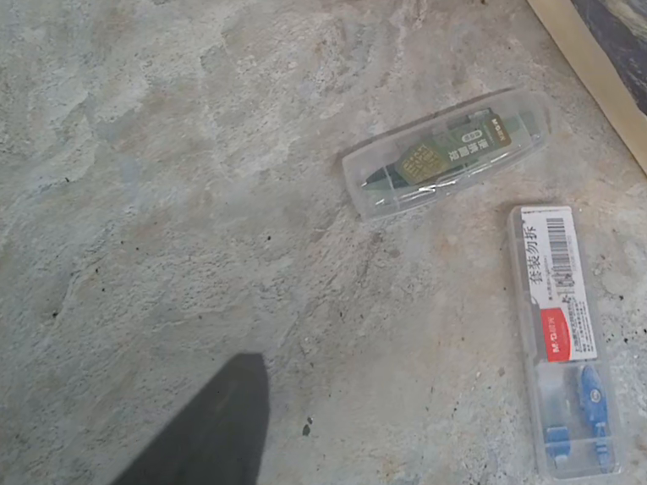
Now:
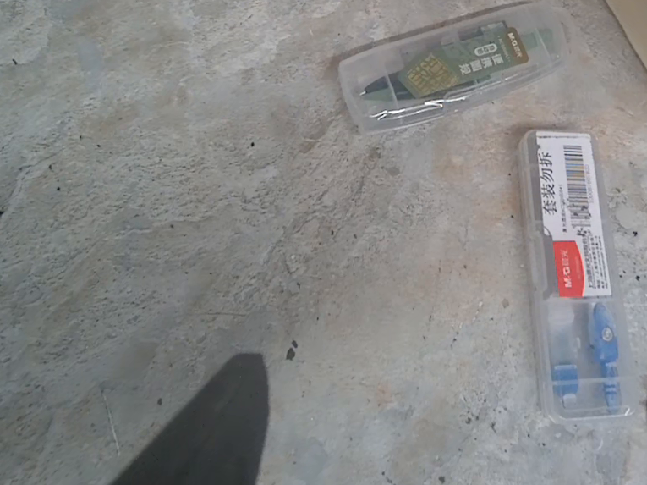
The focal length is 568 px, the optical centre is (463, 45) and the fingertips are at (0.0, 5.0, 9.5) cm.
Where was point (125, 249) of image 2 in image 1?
[160, 340]
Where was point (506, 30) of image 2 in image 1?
[490, 116]
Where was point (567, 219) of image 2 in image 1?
[552, 288]
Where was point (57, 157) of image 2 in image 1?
[102, 262]
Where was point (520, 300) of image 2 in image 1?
[515, 368]
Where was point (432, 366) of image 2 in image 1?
[435, 436]
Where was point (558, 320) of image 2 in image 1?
[548, 385]
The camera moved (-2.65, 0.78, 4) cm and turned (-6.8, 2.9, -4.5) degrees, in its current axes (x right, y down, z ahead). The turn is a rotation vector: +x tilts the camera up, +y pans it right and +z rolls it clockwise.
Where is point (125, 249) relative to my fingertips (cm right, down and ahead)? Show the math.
In image 1: (160, 340)
Lens distortion: small
With the camera's turn undone = (160, 340) rotated by (6.8, -2.9, 4.5) degrees = (119, 241)
Parallax in y = 241 − 249 = -8 px, too small to triangulate
Estimated depth ≈ 25.3 cm
Right of the camera ≈ -15.0 cm
Down from the camera ≈ 8.4 cm
From the fingertips = (right, down, depth) − fingertips = (-15.0, 8.4, 25.3) − (0.0, 5.0, 9.5) = (-15.0, 3.4, 15.8) cm
Between the fingers? no
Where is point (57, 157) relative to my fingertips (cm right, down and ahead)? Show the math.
In image 1: (102, 262)
Lens distortion: small
With the camera's turn undone = (102, 262) rotated by (6.8, -2.9, 4.5) degrees = (60, 164)
Parallax in y = 164 − 157 = 7 px, too small to triangulate
Estimated depth ≈ 26.5 cm
Right of the camera ≈ -18.8 cm
Down from the camera ≈ 4.8 cm
From the fingertips = (right, down, depth) − fingertips = (-18.8, 4.8, 26.5) − (0.0, 5.0, 9.5) = (-18.8, -0.2, 17.0) cm
Between the fingers? no
